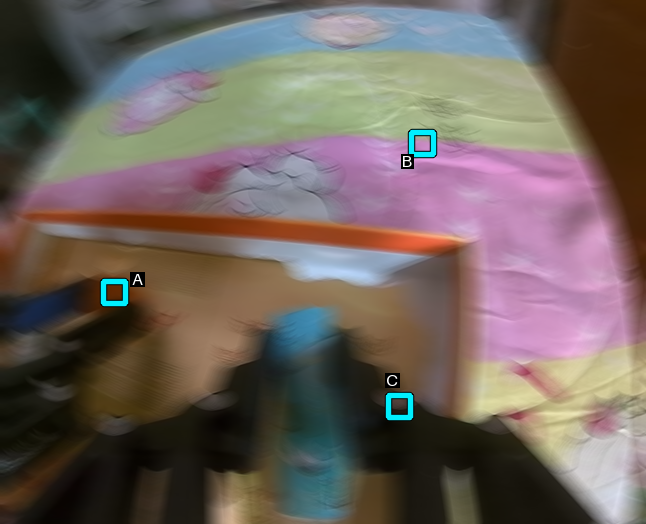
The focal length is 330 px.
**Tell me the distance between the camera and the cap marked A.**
Maybe 0.146 metres.

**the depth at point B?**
Maybe 0.180 metres.

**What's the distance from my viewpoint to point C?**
That's 0.075 metres.

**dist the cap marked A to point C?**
roughly 0.148 metres

